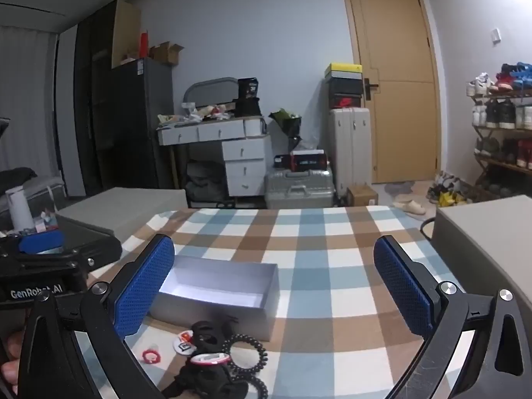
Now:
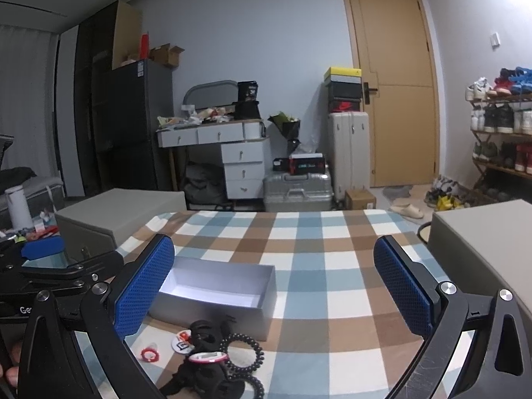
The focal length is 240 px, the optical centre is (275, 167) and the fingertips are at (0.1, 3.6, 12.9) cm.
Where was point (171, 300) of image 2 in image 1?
[172, 300]
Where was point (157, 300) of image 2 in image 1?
[158, 300]
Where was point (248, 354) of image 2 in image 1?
[251, 355]
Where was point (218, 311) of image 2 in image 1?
[220, 311]
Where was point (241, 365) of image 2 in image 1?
[244, 366]
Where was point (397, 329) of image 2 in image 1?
[402, 327]
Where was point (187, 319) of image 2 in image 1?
[188, 319]
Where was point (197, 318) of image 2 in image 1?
[199, 318]
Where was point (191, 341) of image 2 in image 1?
[193, 342]
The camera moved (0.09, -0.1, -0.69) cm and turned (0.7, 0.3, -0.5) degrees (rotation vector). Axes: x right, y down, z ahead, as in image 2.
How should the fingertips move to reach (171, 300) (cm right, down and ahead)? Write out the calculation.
Same point in image 1: (172, 300)
Lens distortion: too large to triangulate
Depth ≈ 25.5 cm
Right of the camera ≈ -13.6 cm
Down from the camera ≈ 17.3 cm
From the fingertips = (right, down, depth) − fingertips = (-13.6, 17.3, 25.5) − (0.1, 3.6, 12.9) = (-13.7, 13.7, 12.6) cm
Would the fingertips close on that exact spot? no
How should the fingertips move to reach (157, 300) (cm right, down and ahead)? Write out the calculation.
Same point in image 1: (158, 300)
Lens distortion: too large to triangulate
Depth ≈ 26.0 cm
Right of the camera ≈ -16.1 cm
Down from the camera ≈ 18.1 cm
From the fingertips = (right, down, depth) − fingertips = (-16.1, 18.1, 26.0) − (0.1, 3.6, 12.9) = (-16.2, 14.5, 13.1) cm
Would the fingertips close on that exact spot? no
